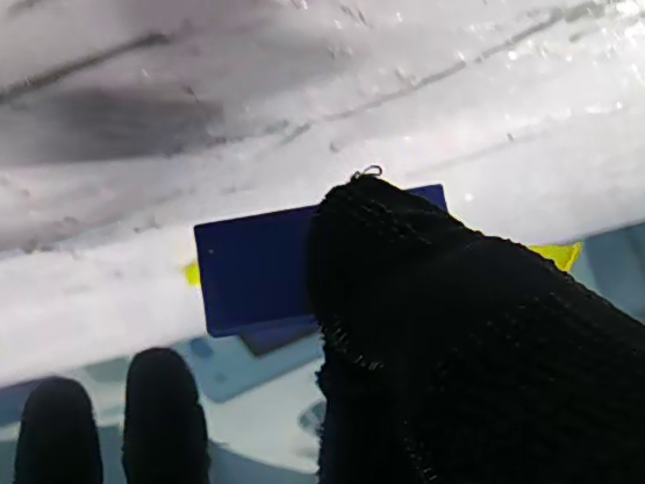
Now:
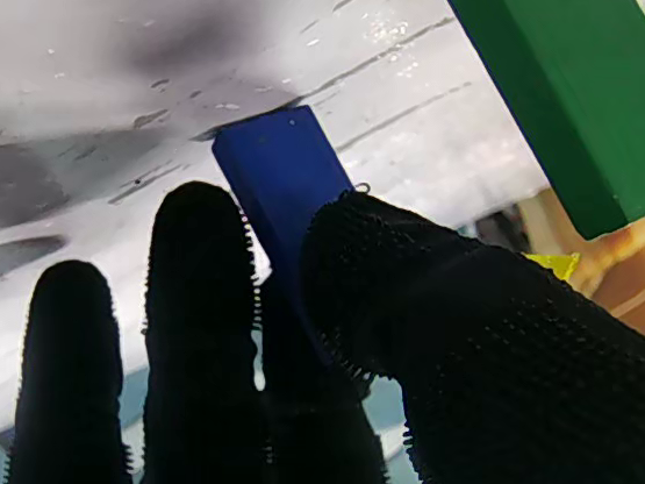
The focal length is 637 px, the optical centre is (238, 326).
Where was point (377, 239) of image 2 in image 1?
on the gripper
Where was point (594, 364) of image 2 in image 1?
on the gripper
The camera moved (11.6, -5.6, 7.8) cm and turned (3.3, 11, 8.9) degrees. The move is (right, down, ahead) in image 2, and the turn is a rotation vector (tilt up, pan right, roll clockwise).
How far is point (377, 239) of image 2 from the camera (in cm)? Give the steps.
Match in image 1: it moves with the camera, so can't triangulate
Depth by eye ≈ 8.9 cm
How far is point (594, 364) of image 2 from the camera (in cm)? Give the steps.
Match in image 1: it moves with the camera, so can't triangulate
Depth by eye ≈ 6.3 cm
